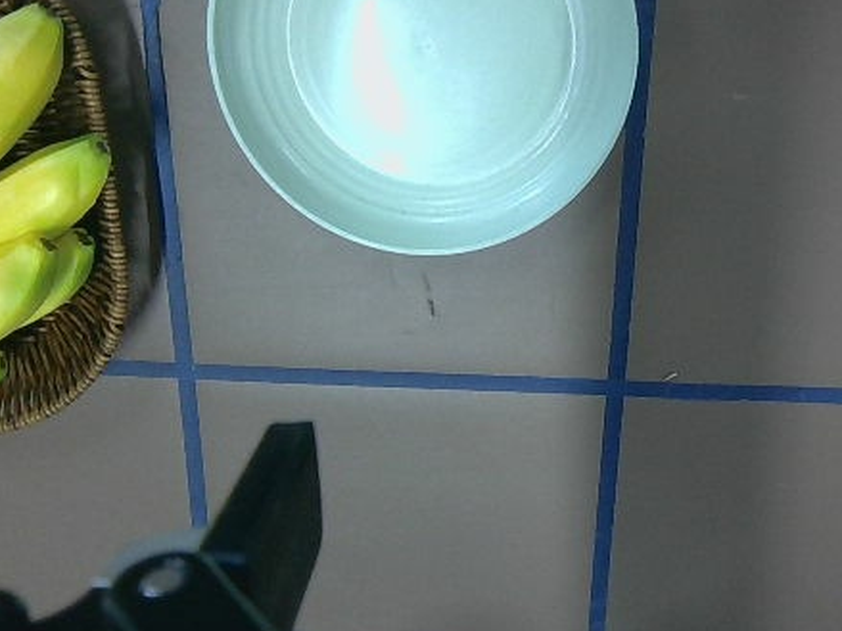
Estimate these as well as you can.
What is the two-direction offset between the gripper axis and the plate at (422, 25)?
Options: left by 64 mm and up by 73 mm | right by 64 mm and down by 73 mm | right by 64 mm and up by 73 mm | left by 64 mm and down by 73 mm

left by 64 mm and up by 73 mm

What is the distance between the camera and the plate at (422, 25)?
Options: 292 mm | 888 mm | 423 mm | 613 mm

423 mm

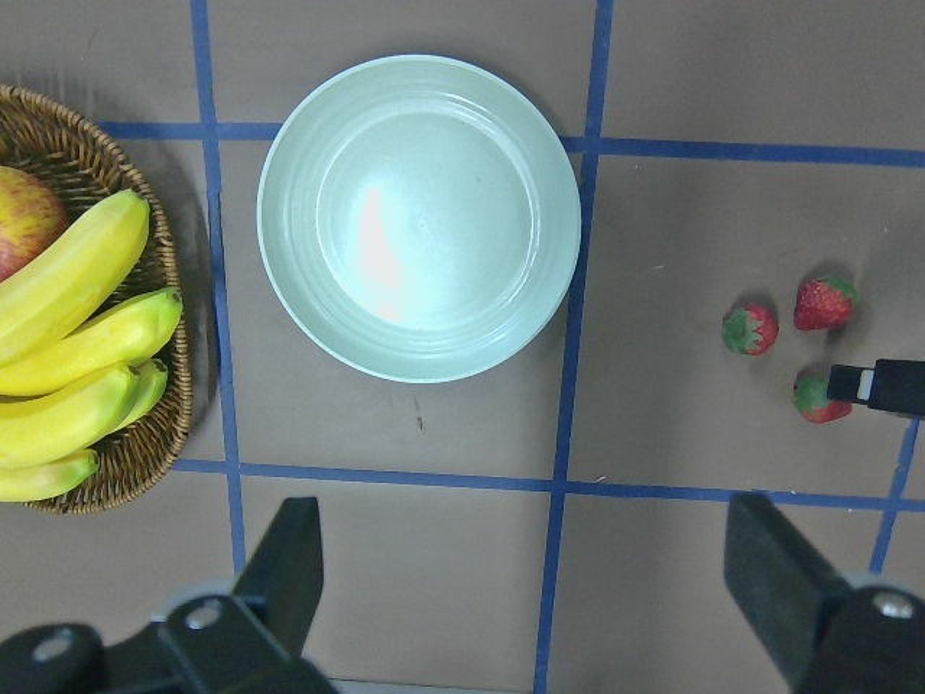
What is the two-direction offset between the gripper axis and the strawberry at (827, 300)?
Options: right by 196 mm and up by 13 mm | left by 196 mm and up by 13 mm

right by 196 mm and up by 13 mm

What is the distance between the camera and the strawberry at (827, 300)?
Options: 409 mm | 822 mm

409 mm

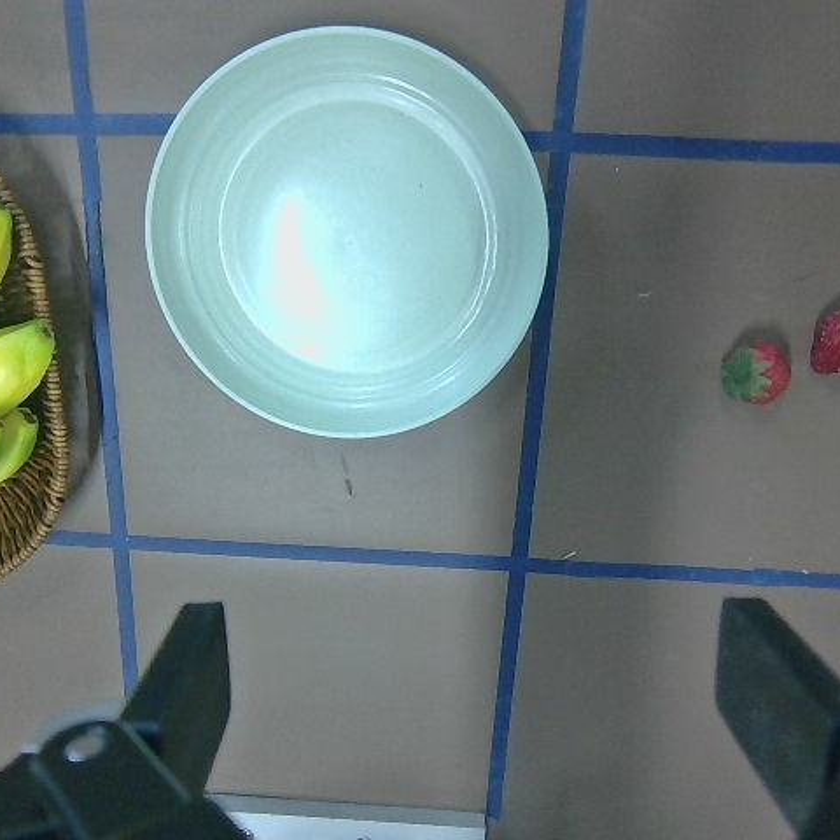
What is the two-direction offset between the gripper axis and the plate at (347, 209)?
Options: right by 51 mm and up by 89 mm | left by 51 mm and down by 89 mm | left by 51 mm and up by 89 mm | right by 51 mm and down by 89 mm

left by 51 mm and up by 89 mm

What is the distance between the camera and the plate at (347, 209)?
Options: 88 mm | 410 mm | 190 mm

410 mm

